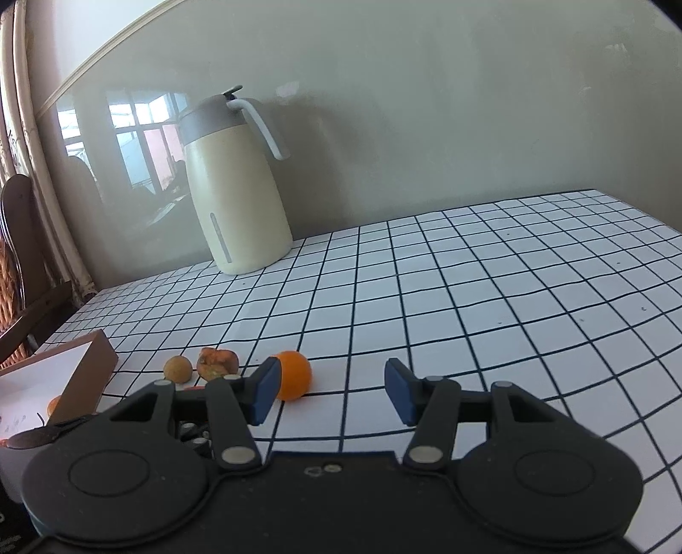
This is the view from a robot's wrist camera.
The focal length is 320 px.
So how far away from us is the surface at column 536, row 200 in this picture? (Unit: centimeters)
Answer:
45 cm.
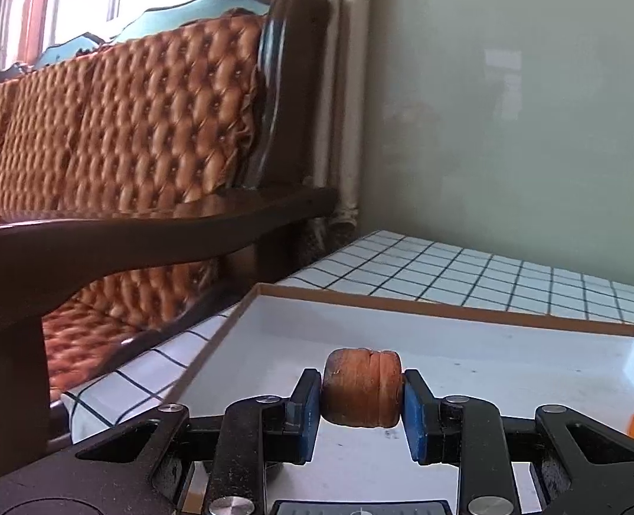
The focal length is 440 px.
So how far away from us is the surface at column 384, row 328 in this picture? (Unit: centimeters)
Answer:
34 cm.
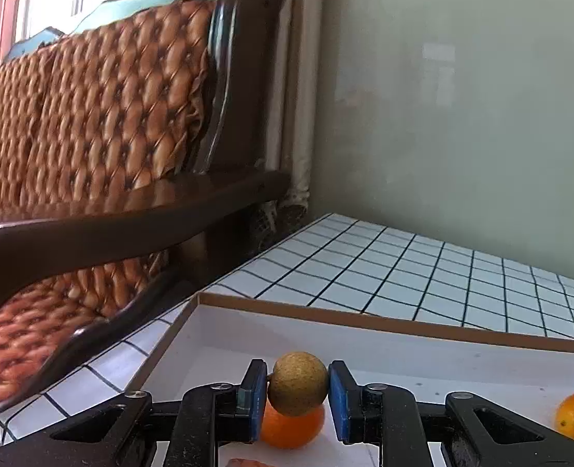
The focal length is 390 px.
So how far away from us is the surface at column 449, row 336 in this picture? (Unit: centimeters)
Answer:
25 cm.
